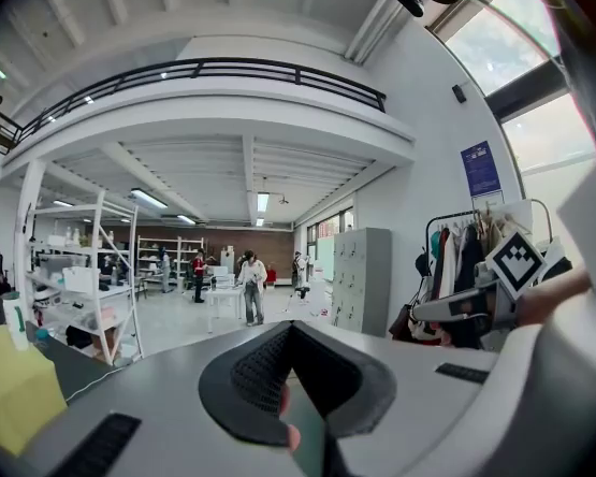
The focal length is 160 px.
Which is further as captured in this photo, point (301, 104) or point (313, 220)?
point (313, 220)

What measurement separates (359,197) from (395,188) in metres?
0.864

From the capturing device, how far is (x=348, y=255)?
2309mm

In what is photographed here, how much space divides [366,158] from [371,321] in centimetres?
234.0

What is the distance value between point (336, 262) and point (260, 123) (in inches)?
87.30

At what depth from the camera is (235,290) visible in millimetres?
2758

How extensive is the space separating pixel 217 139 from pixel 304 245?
3.697 m

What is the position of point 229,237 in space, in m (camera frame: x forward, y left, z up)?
(4.889, 2.181, 0.021)

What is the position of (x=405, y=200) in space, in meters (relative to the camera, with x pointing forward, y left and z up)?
(1.888, -1.396, 0.495)

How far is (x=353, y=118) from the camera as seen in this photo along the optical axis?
1.511 m

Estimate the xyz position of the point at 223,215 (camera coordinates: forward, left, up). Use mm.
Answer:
(4689, 2281, 723)

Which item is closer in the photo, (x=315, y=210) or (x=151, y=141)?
(x=151, y=141)

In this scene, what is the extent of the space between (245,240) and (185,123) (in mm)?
4095

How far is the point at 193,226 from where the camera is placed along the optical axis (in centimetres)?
473.9

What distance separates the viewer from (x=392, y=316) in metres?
1.931

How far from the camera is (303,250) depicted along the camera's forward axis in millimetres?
4876

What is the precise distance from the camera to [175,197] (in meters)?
3.309

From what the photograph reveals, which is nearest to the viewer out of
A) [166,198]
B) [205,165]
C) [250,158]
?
[250,158]

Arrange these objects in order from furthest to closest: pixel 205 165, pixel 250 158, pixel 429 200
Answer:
1. pixel 205 165
2. pixel 250 158
3. pixel 429 200

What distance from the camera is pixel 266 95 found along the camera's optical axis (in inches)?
47.92

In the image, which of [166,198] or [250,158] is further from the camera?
[166,198]

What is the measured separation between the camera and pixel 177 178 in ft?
8.718

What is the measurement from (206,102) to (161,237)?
200.05 inches
